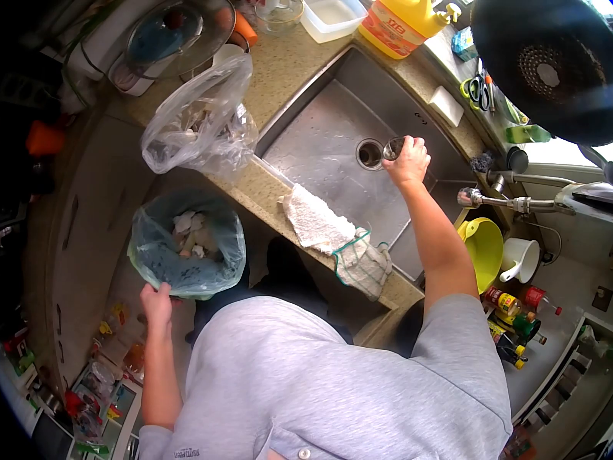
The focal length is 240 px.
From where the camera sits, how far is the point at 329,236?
518 millimetres

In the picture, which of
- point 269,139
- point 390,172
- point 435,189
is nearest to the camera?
point 390,172

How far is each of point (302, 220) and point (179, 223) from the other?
37.6cm

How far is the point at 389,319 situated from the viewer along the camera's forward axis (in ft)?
1.948

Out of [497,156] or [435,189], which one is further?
[435,189]

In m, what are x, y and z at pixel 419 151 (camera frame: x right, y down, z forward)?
(0.265, -0.186, 0.490)

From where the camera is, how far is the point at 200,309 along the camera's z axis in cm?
50.8

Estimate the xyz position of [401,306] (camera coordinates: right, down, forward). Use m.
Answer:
(0.261, 0.215, 0.592)

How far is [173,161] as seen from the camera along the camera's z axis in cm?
34.4

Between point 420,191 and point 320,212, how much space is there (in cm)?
22.3

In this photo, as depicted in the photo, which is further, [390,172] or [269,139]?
[269,139]

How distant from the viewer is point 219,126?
38.0 centimetres

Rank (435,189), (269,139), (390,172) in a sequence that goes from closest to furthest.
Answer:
(390,172) → (269,139) → (435,189)

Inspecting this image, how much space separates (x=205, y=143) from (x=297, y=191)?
21.3 centimetres

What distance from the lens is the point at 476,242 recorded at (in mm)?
597

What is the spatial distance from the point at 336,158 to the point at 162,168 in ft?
1.742

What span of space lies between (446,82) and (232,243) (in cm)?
68.7

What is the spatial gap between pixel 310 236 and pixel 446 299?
0.312 m

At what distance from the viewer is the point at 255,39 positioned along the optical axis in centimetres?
37.7

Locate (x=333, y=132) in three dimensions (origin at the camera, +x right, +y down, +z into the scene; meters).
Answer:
(0.084, -0.311, 0.703)

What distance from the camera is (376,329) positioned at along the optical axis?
59.2 cm

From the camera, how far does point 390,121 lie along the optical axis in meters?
0.906
